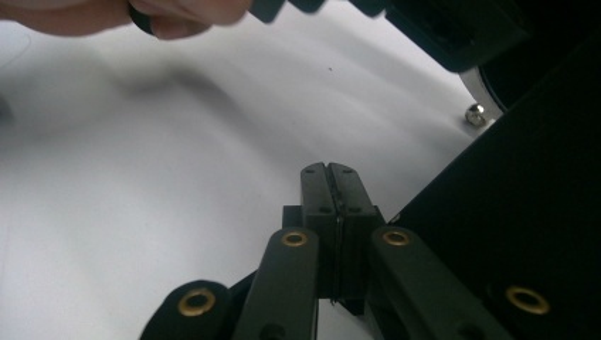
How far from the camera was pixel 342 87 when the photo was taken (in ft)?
0.563

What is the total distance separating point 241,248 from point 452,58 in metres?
0.100

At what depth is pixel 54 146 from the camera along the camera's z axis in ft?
0.480

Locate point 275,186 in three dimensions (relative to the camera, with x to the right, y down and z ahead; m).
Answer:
(-0.010, 0.007, 0.136)

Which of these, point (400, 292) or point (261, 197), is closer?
point (400, 292)

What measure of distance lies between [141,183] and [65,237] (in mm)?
34

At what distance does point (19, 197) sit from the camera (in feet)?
0.428

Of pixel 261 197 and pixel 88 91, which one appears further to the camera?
pixel 88 91

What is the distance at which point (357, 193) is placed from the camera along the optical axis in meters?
0.086

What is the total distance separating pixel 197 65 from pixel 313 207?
13.9 centimetres

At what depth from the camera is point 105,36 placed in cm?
19.6

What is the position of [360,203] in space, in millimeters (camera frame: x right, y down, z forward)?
(16, 9, 81)

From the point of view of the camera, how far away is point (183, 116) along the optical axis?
0.158 metres

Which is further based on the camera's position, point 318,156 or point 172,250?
point 318,156

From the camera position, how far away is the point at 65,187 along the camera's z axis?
13.4 centimetres

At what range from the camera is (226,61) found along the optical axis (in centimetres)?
18.3

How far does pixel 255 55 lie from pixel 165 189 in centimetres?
9.9
